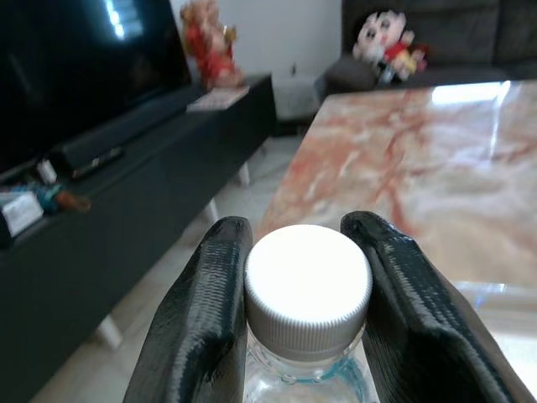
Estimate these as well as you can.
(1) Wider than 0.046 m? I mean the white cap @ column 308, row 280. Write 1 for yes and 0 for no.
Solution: 0
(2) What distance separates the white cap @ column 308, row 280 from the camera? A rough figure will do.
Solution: 0.07 m
